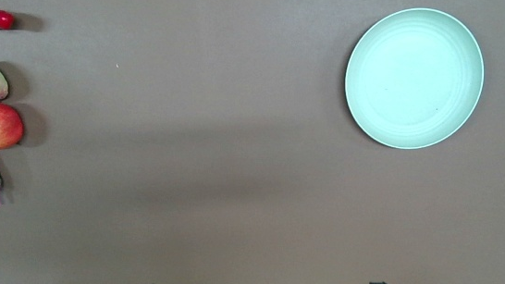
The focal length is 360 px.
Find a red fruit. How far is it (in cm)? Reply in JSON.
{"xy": [6, 128], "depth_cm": 58.9}
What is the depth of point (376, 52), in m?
0.587
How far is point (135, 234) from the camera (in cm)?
68.8
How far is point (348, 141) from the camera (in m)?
0.631
